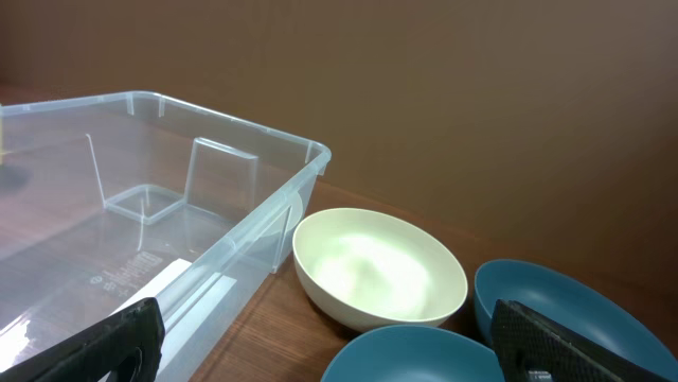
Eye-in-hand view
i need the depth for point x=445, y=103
21.7 in
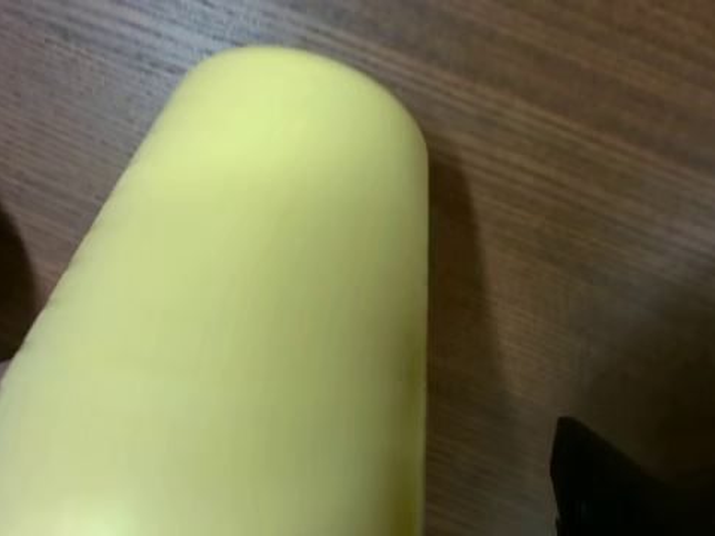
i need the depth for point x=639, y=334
5.6 in
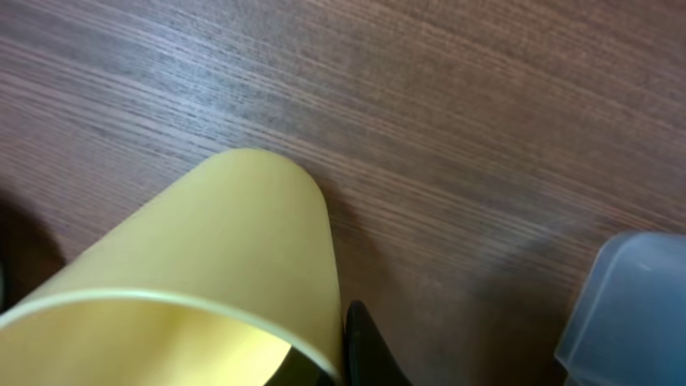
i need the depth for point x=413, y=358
6.7 in
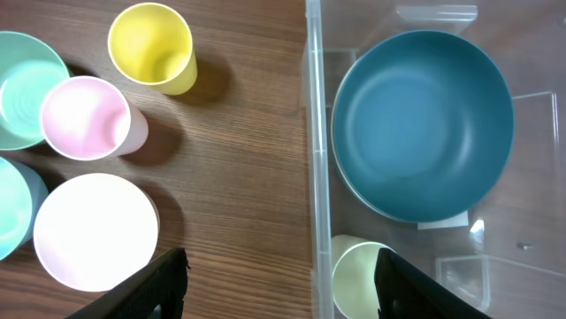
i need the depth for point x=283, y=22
14.5 in
